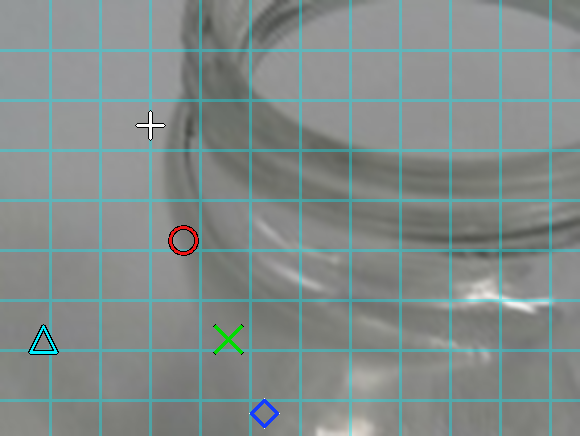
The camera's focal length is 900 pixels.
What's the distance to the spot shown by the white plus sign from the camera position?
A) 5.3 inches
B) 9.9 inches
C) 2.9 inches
B

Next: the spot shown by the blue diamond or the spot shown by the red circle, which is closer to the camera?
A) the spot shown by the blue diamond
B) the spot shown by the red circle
A

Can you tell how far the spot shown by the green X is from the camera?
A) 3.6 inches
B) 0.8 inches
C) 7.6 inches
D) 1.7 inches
C

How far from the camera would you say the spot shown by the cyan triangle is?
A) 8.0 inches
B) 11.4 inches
A

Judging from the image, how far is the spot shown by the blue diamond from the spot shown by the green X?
0.7 inches.

